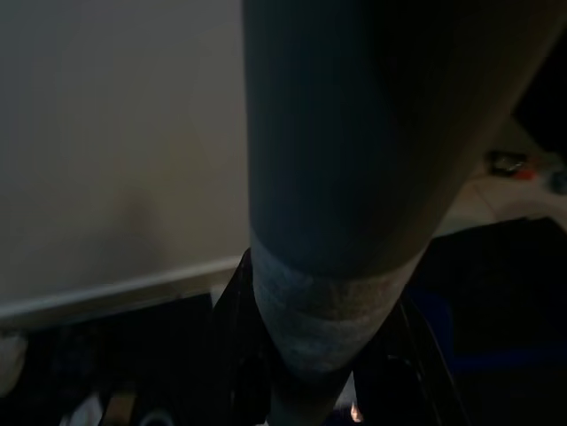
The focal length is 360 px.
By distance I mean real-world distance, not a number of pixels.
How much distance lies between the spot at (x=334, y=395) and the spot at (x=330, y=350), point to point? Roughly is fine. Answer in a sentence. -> distance from the spot at (x=334, y=395) to the spot at (x=330, y=350) is roughly 0.03 meters
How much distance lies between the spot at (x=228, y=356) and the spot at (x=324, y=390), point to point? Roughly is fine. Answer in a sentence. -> distance from the spot at (x=228, y=356) to the spot at (x=324, y=390) is roughly 0.03 meters
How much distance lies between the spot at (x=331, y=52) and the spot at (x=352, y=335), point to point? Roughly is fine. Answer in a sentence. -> distance from the spot at (x=331, y=52) to the spot at (x=352, y=335) is roughly 0.04 meters
